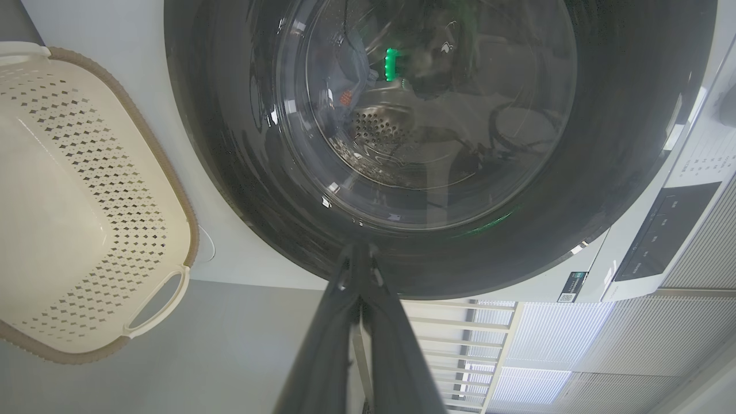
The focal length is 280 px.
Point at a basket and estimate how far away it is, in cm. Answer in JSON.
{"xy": [98, 225], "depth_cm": 40.1}
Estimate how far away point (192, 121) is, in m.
0.282
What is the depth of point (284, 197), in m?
0.330
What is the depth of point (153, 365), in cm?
46.6
